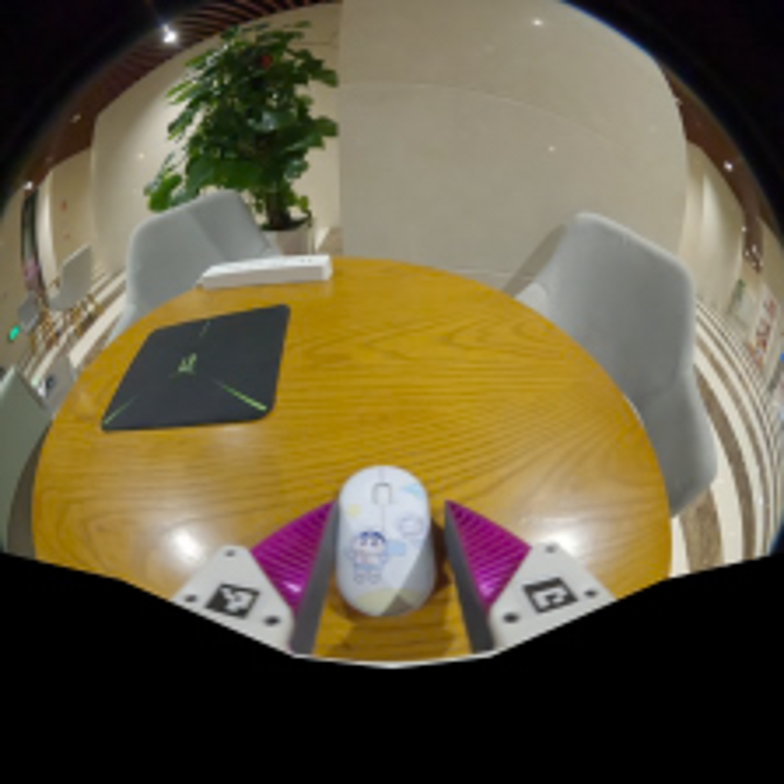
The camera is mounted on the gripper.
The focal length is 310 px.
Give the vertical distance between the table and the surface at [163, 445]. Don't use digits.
zero centimetres

